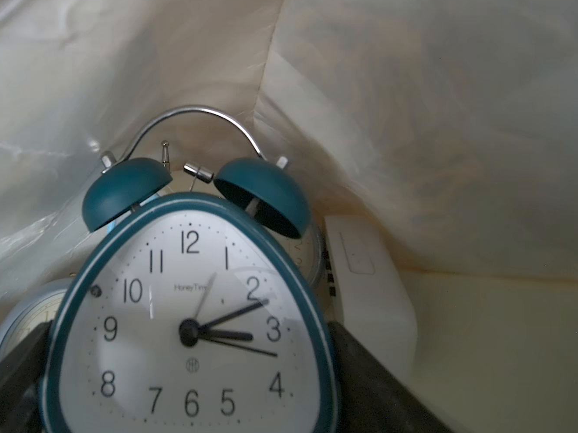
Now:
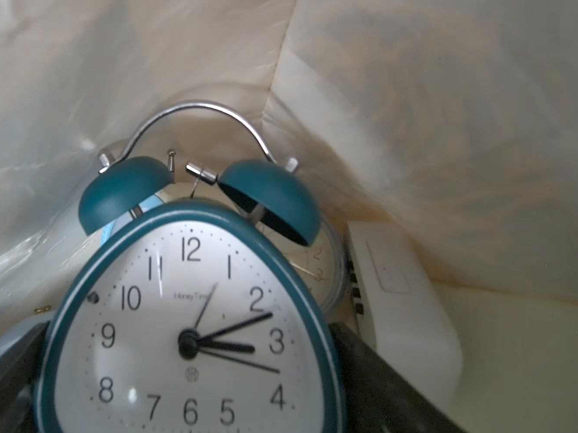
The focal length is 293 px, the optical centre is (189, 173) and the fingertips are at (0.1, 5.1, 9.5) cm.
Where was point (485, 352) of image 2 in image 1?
[440, 324]
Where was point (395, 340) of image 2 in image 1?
[360, 314]
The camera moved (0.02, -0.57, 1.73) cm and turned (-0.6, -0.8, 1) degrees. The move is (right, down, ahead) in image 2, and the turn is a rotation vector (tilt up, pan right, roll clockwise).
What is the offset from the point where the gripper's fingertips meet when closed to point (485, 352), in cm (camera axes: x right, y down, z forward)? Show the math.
Match in image 1: (440, 324)
Lens distortion: small
With the camera's turn undone = (440, 324) rotated by (0.6, 0.8, -1) degrees = (448, 317)
Shift in x = 448 - 485 = -37 px
Pixels from centre = 448 - 189 = 259 px
Depth = (focal length * move right - pixels from centre * move ahead) / shift = (293 * 0.02 - 259 * 1.73) / (-37) = (5.86 - 448.07) / (-37) = -442.21 / (-37) = 12.0 cm
Right of the camera: about 12.1 cm
Down from the camera: about 6.9 cm
Offset = (right, down, depth) - fingertips = (12.1, 6.9, 12.0) - (0.1, 5.1, 9.5) = (12.0, 1.8, 2.5) cm
Between the fingers? no
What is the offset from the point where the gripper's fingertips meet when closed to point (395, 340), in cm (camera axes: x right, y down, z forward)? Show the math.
Match in image 1: (360, 314)
Lens distortion: small
With the camera's turn undone = (360, 314) rotated by (0.6, 0.8, -1) degrees = (367, 308)
Shift in y = 308 - 340 = -32 px
Pixels from centre = 308 - 173 = 135 px
Depth = (focal length * move down - pixels from centre * move ahead) / shift = (293 * (-0.57) - 135 * 1.73) / (-32) = (-167.01 - 233.55) / (-32) = -400.56 / (-32) = 12.5 cm
Right of the camera: about 8.8 cm
Down from the camera: about 6.7 cm
Offset = (right, down, depth) - fingertips = (8.8, 6.7, 12.5) - (0.1, 5.1, 9.5) = (8.7, 1.6, 3.0) cm
Between the fingers? no
